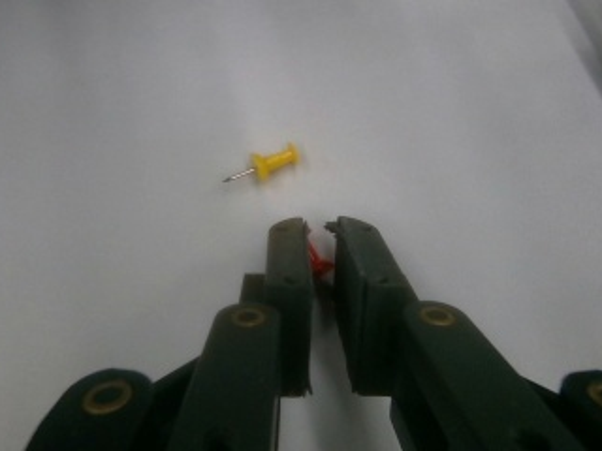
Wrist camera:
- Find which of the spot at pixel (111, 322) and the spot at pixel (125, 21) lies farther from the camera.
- the spot at pixel (125, 21)
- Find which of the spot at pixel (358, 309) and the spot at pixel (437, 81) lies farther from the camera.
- the spot at pixel (437, 81)
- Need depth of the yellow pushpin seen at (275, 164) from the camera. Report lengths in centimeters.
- 11.8cm
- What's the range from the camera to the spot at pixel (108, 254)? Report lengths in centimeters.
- 11.4cm
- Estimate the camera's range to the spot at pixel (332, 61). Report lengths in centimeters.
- 13.3cm
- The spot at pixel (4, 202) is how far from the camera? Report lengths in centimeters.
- 11.7cm
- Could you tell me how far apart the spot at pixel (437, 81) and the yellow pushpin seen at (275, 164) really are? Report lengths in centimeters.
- 5.9cm
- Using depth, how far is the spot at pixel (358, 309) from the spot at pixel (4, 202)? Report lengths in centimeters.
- 11.0cm
